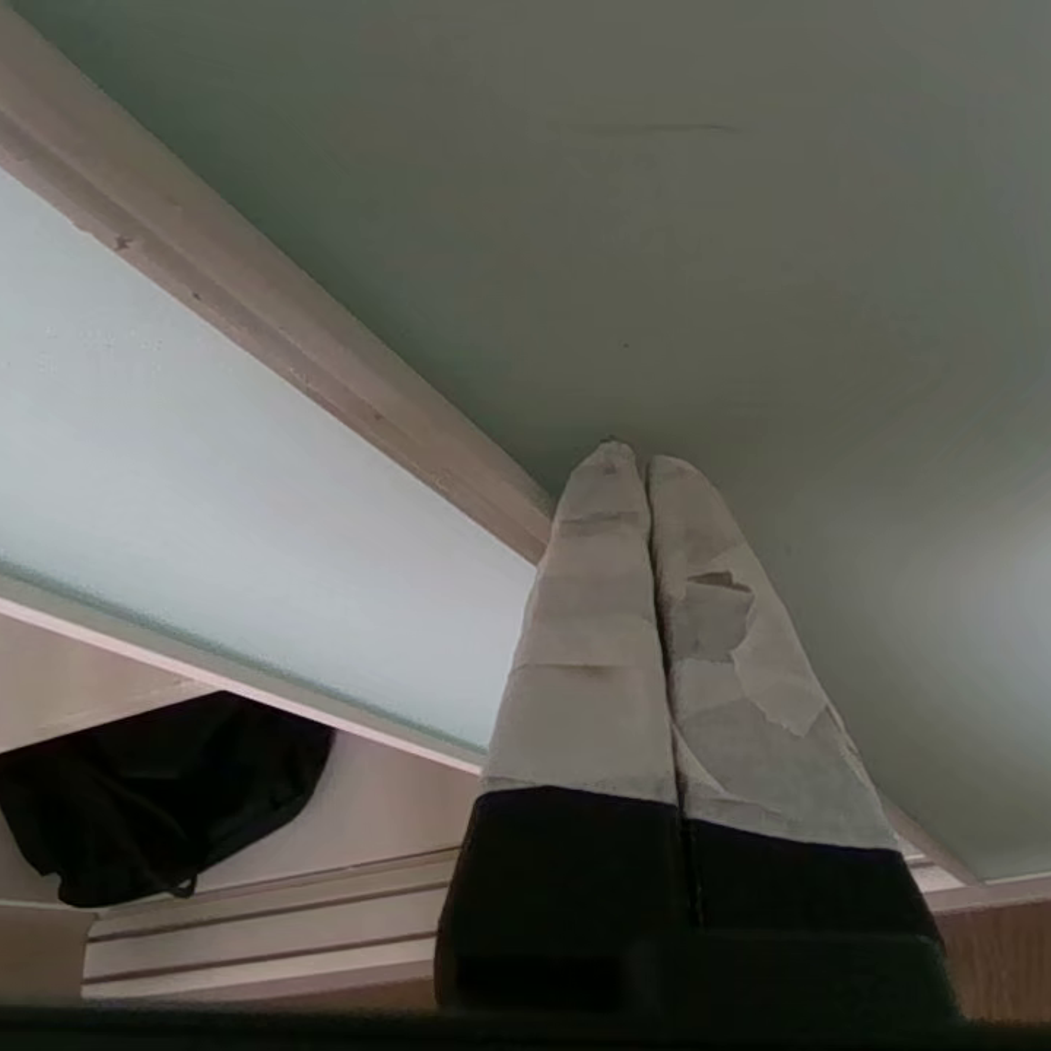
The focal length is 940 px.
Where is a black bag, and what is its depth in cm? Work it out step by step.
Pixel: (148, 793)
Edges: (20, 846), (325, 758)
Size in pixels = √((325 − 20)² + (846 − 758)²) = 317 px
Actual size ≈ 32.8 cm
Depth = focal length × actual size / size in pixels = 940 × 32.8 / 317 = 97.3 cm
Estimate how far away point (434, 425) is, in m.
0.174
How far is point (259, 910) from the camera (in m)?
0.948
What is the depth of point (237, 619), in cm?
26.2
